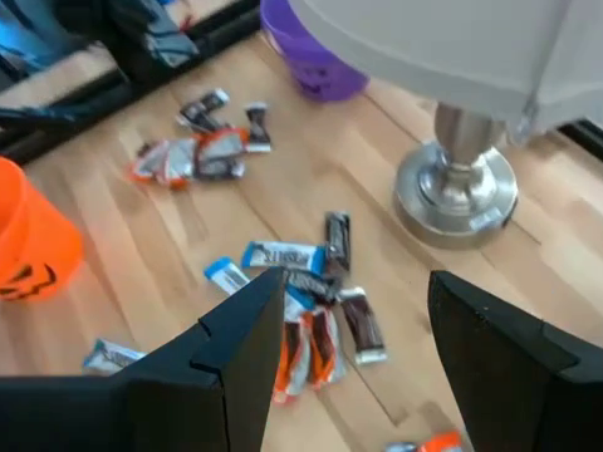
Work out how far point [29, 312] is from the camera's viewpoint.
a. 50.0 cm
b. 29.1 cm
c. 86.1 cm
a
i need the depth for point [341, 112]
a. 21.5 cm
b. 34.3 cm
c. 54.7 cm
c
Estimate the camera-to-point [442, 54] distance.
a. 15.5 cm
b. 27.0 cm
a
